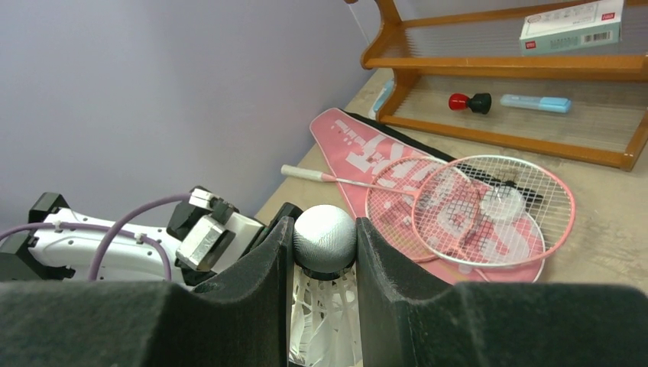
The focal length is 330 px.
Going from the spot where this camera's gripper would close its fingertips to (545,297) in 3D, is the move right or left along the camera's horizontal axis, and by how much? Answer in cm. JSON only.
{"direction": "right", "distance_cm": 2.3}

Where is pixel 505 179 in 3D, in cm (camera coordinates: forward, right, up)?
(56.4, 29.9, 1.7)

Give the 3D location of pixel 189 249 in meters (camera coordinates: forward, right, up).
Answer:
(0.278, -0.118, -0.051)

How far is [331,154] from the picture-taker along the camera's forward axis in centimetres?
84.0

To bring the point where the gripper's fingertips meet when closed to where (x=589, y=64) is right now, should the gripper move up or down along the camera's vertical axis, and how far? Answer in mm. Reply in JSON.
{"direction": "up", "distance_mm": 177}

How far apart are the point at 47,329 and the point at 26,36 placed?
0.77 metres

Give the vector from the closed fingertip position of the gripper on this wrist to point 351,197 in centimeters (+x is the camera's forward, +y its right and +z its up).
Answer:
(57.4, 4.7, -0.3)

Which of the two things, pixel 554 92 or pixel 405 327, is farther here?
pixel 554 92

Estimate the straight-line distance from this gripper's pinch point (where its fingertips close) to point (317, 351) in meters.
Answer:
0.06

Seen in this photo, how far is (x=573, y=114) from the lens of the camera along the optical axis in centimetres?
56.5

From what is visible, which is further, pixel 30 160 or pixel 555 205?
pixel 30 160

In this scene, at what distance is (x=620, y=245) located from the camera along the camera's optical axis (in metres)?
0.43

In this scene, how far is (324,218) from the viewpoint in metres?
0.13

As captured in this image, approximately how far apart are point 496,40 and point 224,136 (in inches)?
24.27

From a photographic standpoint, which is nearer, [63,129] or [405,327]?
[405,327]

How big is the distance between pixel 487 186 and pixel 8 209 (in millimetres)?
869

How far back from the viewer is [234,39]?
2.498 feet

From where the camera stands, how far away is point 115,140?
0.68 meters

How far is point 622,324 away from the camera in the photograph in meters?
0.03

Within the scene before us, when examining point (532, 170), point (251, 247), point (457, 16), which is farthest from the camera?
point (457, 16)

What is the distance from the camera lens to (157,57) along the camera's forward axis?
683mm

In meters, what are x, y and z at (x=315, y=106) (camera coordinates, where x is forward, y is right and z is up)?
(0.952, -0.041, 0.236)

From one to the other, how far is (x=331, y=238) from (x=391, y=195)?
0.55m

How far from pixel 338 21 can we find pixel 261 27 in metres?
0.23

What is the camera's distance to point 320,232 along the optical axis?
13.1 centimetres

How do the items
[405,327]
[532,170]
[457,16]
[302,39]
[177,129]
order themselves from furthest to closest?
[302,39]
[177,129]
[457,16]
[532,170]
[405,327]

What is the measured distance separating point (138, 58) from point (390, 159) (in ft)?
1.83
